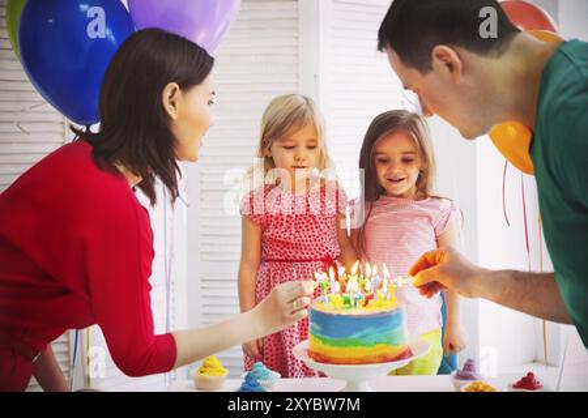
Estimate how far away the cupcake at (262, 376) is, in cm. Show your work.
Edges: (261, 362), (242, 390)
Actual size ≈ 8.1 cm
Size in pixels = √((261 - 242)² + (390 - 362)²) = 34 px
Focal length ≈ 670 px
Depth = focal length · actual size / size in pixels = 670 · 8.1 / 34 = 159.6 cm
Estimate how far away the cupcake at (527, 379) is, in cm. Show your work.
Edges: (510, 386), (543, 386)
Actual size ≈ 7.9 cm
Size in pixels = 543 - 510 = 33 px
Depth = focal length · actual size / size in pixels = 670 · 7.9 / 33 = 160.4 cm
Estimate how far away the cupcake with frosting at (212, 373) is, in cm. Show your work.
Edges: (210, 355), (210, 390)
Actual size ≈ 8.2 cm
Size in pixels = 390 - 355 = 35 px
Depth = focal length · actual size / size in pixels = 670 · 8.2 / 35 = 157.0 cm
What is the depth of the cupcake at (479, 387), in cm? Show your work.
Edges: (462, 389), (497, 389)
Actual size ≈ 8.2 cm
Size in pixels = 497 - 462 = 35 px
Depth = focal length · actual size / size in pixels = 670 · 8.2 / 35 = 157.0 cm
